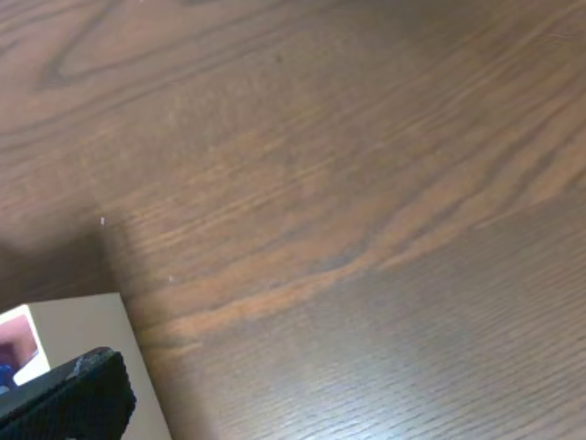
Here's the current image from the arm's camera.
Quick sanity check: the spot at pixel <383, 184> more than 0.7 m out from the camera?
nope

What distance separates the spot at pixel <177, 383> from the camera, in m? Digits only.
0.387

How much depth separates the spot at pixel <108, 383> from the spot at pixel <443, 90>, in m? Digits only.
0.258

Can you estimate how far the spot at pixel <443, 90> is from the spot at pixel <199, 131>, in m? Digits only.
0.186

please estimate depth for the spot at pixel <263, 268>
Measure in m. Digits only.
0.377

